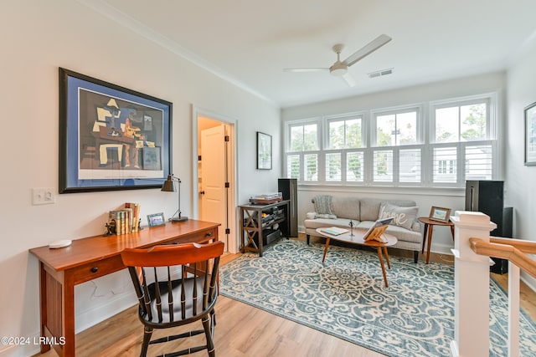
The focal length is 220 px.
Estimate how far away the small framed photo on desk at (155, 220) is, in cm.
232.0
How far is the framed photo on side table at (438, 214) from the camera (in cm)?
333.8
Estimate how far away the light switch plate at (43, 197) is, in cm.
167.8
